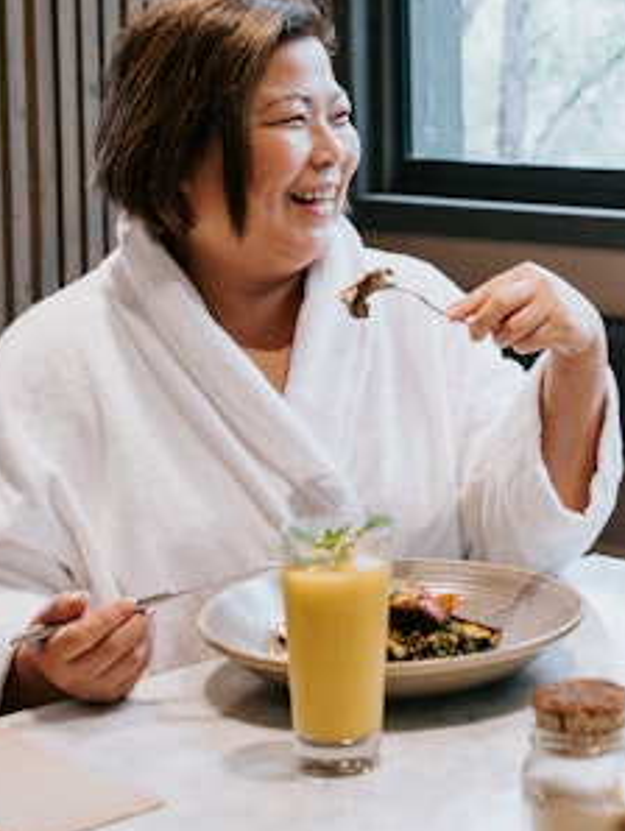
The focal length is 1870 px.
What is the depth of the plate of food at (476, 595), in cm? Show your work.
Endpoints: (202, 639), (585, 614)
Real size ≈ 31.4 cm
Apparent size = √((585 − 202)² + (639 − 614)²) = 384 px
Distance from the camera = focal length × real size ÷ apparent size = 1870 × 31.4 ÷ 384 = 152.9 cm
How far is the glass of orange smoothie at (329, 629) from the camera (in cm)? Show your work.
Endpoints: (335, 515), (335, 776)
Real size ≈ 18.2 cm
Apparent size = 776 − 515 = 261 px
Distance from the camera = focal length × real size ÷ apparent size = 1870 × 18.2 ÷ 261 = 130.4 cm
